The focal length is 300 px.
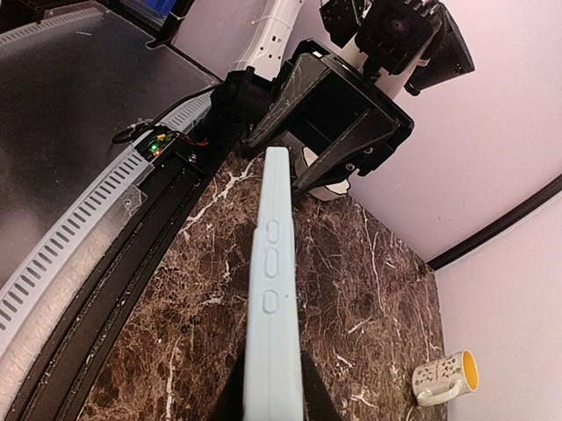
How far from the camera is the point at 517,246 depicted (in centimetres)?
64.8

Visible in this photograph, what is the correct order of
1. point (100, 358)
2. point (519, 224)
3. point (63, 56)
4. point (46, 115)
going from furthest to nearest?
point (519, 224) > point (63, 56) > point (46, 115) > point (100, 358)

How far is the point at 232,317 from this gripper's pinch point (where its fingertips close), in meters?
0.283

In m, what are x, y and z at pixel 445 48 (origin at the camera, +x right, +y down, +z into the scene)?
(0.135, -0.127, 0.184)

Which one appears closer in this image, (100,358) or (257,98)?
(100,358)

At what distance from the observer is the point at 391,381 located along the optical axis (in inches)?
18.19

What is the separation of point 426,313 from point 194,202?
2.047 feet

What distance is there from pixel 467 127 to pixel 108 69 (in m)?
0.780

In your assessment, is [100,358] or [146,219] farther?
[146,219]

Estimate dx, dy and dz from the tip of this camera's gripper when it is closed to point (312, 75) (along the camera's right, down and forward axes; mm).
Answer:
(24, -136, 79)

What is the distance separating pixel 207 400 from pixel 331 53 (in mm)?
347

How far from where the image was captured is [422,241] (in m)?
0.841

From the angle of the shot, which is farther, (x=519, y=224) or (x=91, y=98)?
(x=519, y=224)

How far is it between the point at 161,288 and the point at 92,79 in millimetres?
371

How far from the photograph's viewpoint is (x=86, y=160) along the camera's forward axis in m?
0.340

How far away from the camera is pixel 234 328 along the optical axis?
353mm

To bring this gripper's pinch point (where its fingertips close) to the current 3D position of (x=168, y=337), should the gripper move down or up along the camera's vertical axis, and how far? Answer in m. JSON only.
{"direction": "down", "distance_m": 0.085}

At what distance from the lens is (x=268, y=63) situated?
16.36 inches

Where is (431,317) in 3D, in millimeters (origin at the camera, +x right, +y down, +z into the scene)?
(413, 277, 674)

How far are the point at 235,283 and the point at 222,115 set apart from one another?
0.262 m

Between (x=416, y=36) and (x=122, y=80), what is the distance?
19.67 inches

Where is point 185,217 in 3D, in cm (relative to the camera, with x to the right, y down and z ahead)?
(-11.9, 0.8, 40.0)

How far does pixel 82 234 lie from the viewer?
0.291m

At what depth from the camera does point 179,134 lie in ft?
1.542

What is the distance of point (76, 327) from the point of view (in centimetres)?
23.9

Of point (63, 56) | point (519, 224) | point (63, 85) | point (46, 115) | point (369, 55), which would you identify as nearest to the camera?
point (369, 55)

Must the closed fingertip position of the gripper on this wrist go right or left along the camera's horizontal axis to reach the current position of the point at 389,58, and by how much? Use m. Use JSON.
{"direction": "right", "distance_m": 0.065}
